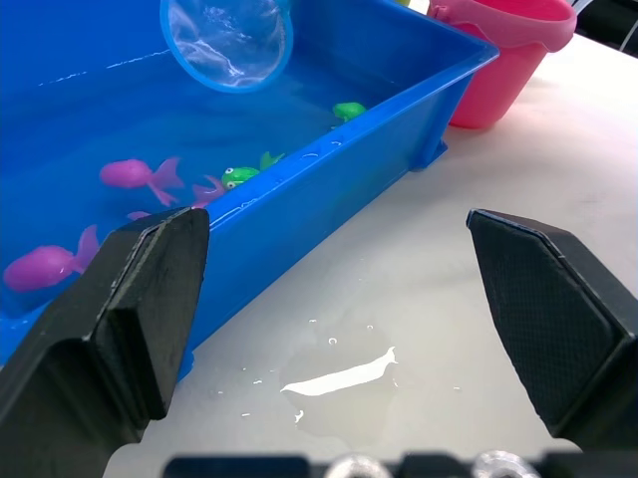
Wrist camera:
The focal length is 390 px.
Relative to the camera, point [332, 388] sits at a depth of 0.178 metres.
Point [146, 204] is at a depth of 0.207 metres.
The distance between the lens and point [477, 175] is 0.305 metres.
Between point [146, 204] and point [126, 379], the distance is 0.163 metres.
